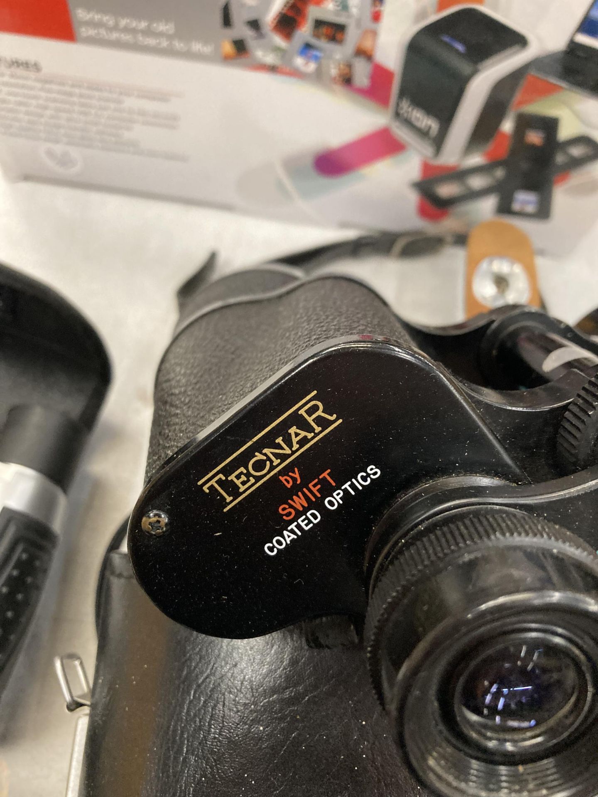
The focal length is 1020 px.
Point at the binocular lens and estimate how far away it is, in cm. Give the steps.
Pixel: (520, 694)
Edge pixels: (457, 721), (583, 668)
Apparent size = √((583 − 457)² + (721 − 668)²) = 137 px
Real size ≈ 2.0 cm
Distance from the camera = focal length × real size / apparent size = 1020 × 2.0 / 137 = 14.9 cm
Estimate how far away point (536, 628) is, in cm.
14.4
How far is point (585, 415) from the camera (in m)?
0.164
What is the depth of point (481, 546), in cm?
14.4
